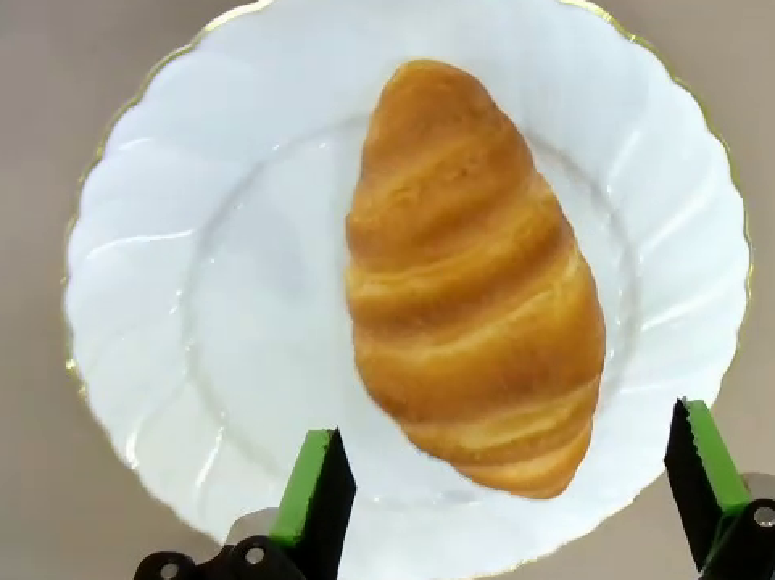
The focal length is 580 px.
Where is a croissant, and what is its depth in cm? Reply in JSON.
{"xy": [479, 331], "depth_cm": 13.7}
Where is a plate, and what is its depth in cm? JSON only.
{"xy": [210, 327], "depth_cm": 16.6}
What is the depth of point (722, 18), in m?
0.158
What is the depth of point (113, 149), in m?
0.135
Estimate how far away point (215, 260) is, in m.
0.157
